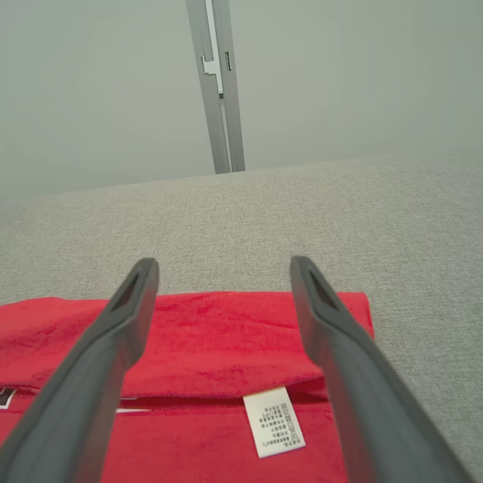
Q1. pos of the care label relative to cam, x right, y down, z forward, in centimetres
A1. (3.5, 10.2, 17.8)

